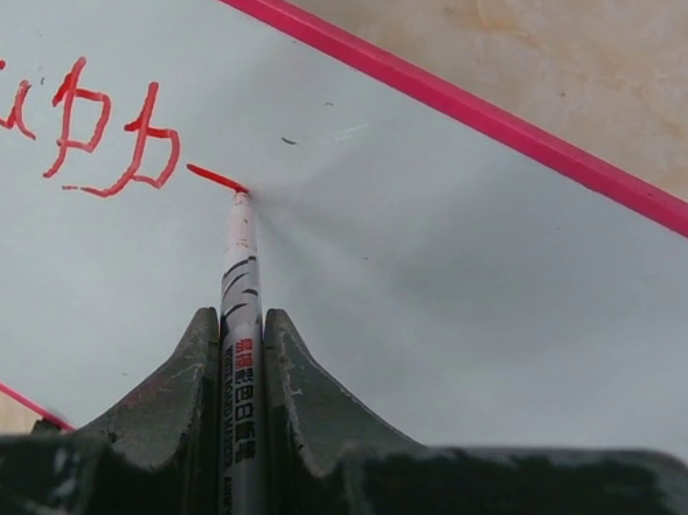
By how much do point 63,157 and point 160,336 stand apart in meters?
0.086

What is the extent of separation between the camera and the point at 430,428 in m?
0.225

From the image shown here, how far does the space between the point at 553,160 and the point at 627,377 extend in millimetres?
75

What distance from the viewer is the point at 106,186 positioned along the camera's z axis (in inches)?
8.01

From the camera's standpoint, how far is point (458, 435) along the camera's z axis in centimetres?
22.2

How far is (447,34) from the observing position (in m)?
0.379

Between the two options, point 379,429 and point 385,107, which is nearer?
point 379,429

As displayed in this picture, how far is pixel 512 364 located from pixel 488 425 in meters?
0.031

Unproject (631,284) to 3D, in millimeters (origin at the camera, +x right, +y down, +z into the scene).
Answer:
(75, 7, 167)

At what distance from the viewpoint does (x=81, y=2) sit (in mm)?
162

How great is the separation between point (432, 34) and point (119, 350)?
0.269 m

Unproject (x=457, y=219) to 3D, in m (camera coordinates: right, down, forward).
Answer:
(0.031, -0.011, 0.170)

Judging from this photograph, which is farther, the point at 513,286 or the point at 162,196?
the point at 162,196

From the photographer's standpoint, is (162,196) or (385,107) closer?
(385,107)

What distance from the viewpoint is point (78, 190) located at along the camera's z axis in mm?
209

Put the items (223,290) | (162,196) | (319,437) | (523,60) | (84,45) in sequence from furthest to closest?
(523,60), (162,196), (84,45), (223,290), (319,437)

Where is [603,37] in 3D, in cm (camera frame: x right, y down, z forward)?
(15.9, -13.7, 38.4)

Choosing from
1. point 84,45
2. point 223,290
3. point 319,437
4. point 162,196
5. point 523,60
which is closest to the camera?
point 319,437

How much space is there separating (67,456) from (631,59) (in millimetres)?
422

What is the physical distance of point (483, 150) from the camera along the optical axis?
0.156m

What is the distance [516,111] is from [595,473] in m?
0.369

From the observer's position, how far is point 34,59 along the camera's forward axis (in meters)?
0.179

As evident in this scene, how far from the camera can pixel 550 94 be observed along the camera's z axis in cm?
38.0
